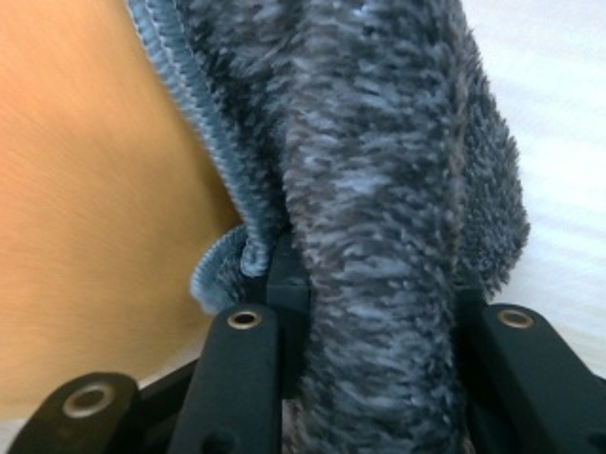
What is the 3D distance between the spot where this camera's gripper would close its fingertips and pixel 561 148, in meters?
0.10

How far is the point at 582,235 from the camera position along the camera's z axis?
0.14 m

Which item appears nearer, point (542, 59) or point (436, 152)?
point (436, 152)

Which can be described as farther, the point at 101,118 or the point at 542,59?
the point at 542,59

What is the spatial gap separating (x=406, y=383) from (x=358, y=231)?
26 millimetres

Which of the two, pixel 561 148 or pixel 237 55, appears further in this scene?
pixel 561 148

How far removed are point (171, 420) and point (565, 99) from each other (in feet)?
0.54

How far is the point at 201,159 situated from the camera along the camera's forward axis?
9.7 cm

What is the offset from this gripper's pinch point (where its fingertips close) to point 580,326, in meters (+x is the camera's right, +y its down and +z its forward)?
(0.079, 0.024, 0.020)

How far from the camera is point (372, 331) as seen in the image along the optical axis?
68 millimetres

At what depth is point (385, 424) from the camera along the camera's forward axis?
66 millimetres

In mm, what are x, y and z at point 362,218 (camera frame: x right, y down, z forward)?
(10, -1, 69)

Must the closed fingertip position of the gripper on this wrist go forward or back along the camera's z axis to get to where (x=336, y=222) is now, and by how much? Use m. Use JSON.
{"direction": "back", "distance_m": 0.041}

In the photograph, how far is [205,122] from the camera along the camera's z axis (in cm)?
8.5

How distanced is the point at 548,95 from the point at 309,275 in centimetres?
13.0

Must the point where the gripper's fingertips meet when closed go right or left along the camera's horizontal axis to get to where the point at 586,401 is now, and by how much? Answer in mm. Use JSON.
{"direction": "right", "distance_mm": 23}

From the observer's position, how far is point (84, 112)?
0.272ft

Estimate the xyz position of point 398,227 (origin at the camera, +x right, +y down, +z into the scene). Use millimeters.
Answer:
(16, 0, 68)

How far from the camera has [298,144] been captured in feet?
0.24

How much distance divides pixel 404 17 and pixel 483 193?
0.05m

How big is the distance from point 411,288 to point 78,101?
73 mm

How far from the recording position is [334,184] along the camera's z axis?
2.77 inches

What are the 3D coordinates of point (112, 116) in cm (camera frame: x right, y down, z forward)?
(-3.8, -2.2, 8.5)

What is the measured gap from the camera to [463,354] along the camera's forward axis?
0.247ft

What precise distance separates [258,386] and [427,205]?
0.04m
